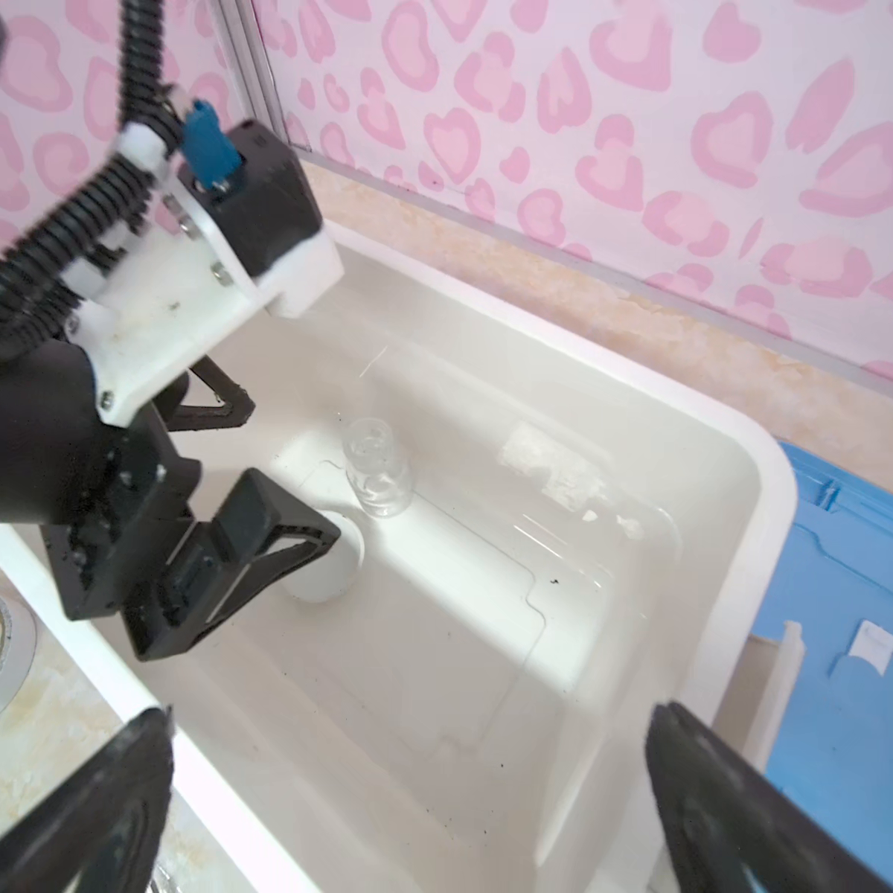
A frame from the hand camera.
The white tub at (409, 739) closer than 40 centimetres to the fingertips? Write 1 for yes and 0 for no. 1
